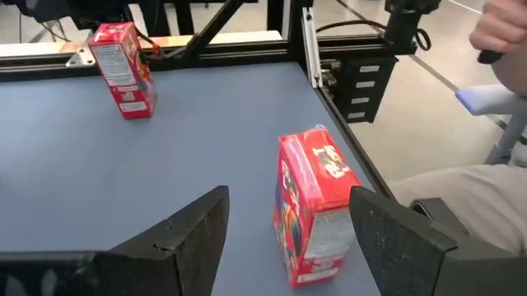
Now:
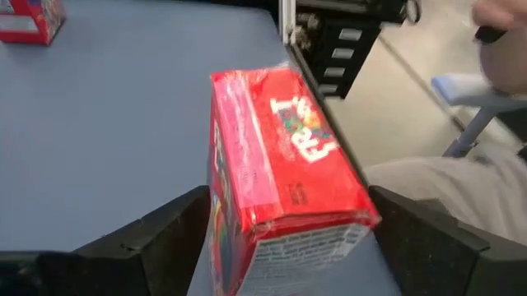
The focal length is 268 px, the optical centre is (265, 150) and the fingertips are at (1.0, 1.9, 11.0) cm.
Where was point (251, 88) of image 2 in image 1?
[302, 142]
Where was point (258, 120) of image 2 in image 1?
[307, 159]
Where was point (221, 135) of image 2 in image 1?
[288, 168]
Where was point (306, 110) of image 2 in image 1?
[332, 152]
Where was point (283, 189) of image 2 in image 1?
[324, 191]
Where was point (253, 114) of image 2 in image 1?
[304, 156]
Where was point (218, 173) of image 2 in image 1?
[287, 189]
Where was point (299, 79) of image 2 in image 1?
[326, 134]
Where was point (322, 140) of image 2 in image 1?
[341, 166]
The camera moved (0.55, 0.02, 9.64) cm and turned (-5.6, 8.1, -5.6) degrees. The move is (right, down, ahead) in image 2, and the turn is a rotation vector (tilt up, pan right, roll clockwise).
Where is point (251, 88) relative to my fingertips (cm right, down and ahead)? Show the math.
Same point in image 1: (302, 142)
Lens distortion: small
Corrected for the turn = (302, 142) rotated by (5.6, -8.1, 5.6) degrees = (266, 118)
Shift in y = 118 - 88 = 30 px
Pixels from centre = 118 - 150 = -32 px
Depth = (focal length * move down - pixels from centre * move ahead) / shift = (268 * 0.02 - (-32) * 9.64) / 30 = (5.36 - (-308.48)) / 30 = 313.84 / 30 = 10.5 cm
Right of the camera = (x - centre x) * depth / focal length = (251 - 265) * 10.5 / 268 = -0.5 cm
Down from the camera = (y - centre y) * depth / focal length = (88 - 150) * 10.5 / 268 = -2.4 cm
From the fingertips = (right, down, depth) - fingertips = (-0.5, -2.4, 10.5) - (1.0, 1.9, 11.0) = (-1.5, -4.3, -0.5) cm
If I closed now, would that point be between the fingertips? no
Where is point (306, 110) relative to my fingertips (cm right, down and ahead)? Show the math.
Same point in image 1: (332, 152)
Lens distortion: small, but the shift is too small to rely on once the turn is undone
Depth ~ 9.8 cm
Right of the camera = (x - centre x) * depth / focal length = (306 - 265) * 9.8 / 268 = 1.5 cm
Down from the camera = (y - centre y) * depth / focal length = (110 - 150) * 9.8 / 268 = -1.5 cm
From the fingertips = (right, down, depth) - fingertips = (1.5, -1.5, 9.8) - (1.0, 1.9, 11.0) = (0.5, -3.4, -1.2) cm
If I closed now, would that point be between the fingertips? no
